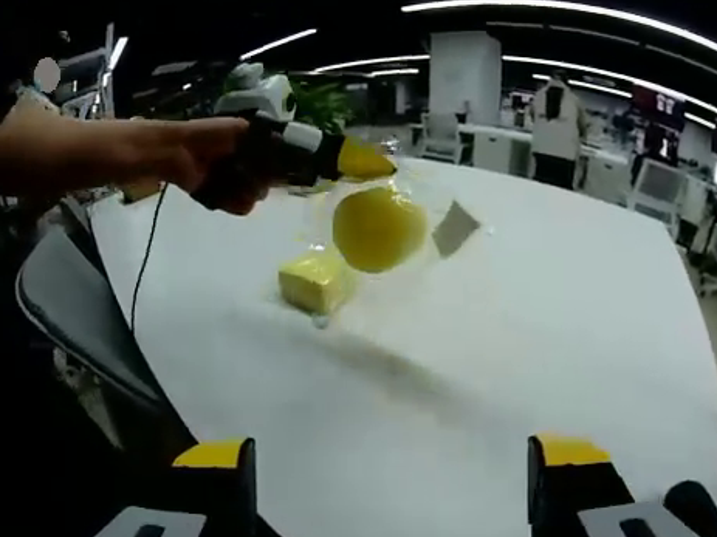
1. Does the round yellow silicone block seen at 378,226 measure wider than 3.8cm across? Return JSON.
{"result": true}
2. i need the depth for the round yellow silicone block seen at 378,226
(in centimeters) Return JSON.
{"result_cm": 26.2}
